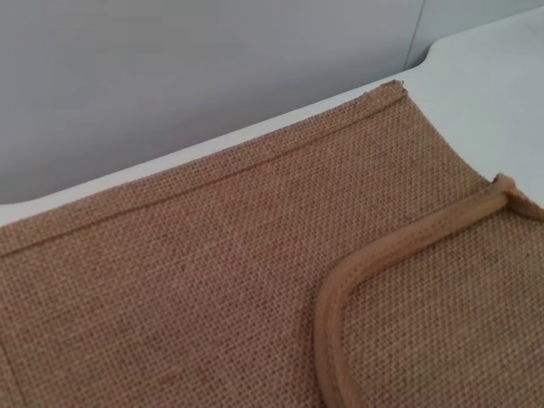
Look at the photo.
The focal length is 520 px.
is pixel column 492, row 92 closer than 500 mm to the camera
Yes
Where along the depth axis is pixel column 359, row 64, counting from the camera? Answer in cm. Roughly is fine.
Approximately 40 cm
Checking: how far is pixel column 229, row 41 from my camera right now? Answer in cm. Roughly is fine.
Approximately 32 cm
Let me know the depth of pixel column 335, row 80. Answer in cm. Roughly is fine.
Approximately 40 cm
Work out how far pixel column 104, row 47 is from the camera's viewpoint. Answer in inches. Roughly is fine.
Approximately 11 in
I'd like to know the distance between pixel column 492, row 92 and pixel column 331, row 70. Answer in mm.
Approximately 119 mm
